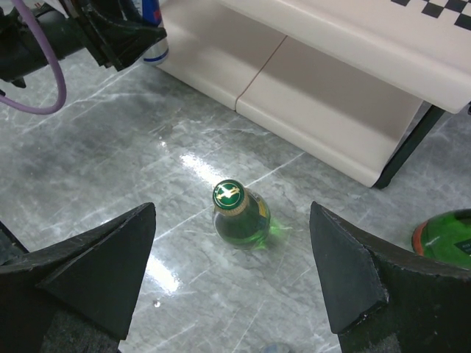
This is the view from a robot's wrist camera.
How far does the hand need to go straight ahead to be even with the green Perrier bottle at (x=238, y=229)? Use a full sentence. The gripper's remaining advance to be level with the green Perrier bottle at (x=238, y=229) is 0.059 meters.
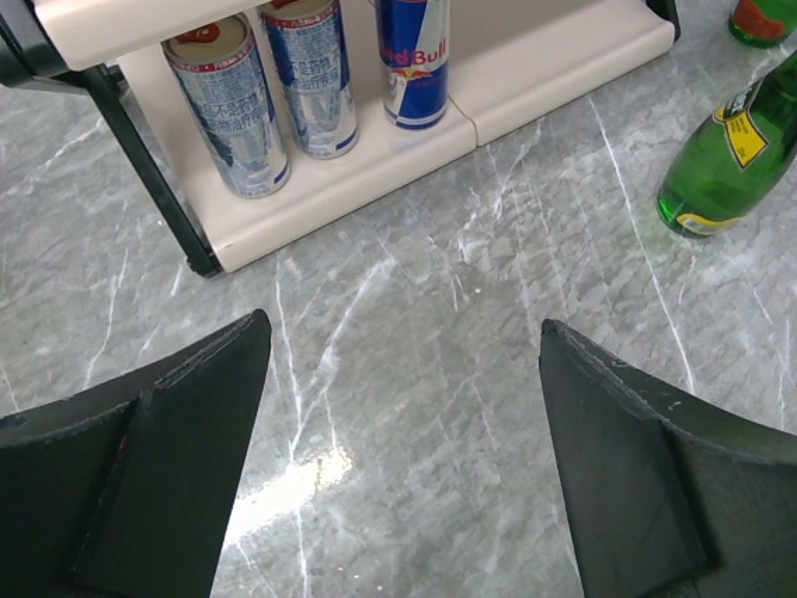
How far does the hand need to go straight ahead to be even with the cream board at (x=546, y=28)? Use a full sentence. The gripper's remaining advance to be level with the cream board at (x=546, y=28) is 0.415 meters.
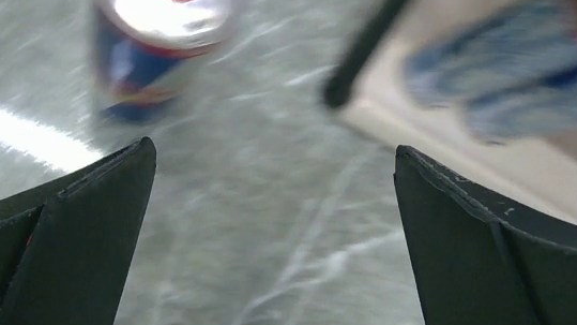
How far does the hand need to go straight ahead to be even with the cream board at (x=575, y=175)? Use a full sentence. The gripper's remaining advance to be level with the cream board at (x=575, y=175) is 0.126 meters.
